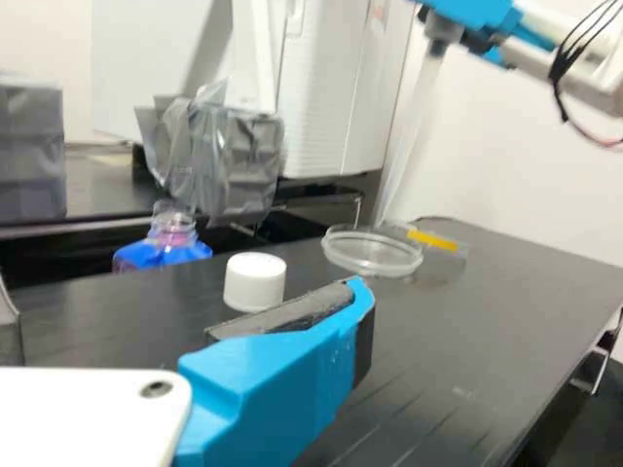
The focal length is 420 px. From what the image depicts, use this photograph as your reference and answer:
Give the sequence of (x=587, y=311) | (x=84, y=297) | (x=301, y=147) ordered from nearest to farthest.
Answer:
(x=84, y=297) → (x=587, y=311) → (x=301, y=147)

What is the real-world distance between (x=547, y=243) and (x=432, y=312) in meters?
0.449

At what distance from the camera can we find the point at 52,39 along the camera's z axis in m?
0.905

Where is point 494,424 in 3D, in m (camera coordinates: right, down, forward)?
(0.084, 0.087, 0.196)

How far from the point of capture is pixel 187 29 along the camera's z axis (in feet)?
1.826

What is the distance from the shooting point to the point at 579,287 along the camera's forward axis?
412mm

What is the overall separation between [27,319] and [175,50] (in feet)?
1.489

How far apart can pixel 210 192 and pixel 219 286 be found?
188 millimetres

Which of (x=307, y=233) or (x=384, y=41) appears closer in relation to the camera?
(x=384, y=41)

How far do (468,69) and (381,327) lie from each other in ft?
1.896

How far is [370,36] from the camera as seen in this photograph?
597 millimetres

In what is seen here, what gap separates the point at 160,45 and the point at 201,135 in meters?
0.215

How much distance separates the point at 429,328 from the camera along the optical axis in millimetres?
283

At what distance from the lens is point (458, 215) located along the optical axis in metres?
0.746

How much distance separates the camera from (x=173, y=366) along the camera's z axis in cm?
20.6

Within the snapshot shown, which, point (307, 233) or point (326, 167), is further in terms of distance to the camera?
point (307, 233)

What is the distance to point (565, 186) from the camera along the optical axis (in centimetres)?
63.4

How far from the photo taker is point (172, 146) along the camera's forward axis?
0.505 m

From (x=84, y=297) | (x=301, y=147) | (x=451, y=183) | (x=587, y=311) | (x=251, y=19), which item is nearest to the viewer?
(x=84, y=297)

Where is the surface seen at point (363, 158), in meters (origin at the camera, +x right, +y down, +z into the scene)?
(0.085, -0.124, 0.695)

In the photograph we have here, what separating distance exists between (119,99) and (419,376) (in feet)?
2.034

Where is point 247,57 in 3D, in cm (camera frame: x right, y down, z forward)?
(-6.9, -19.1, 46.3)

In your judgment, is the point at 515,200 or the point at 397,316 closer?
the point at 397,316
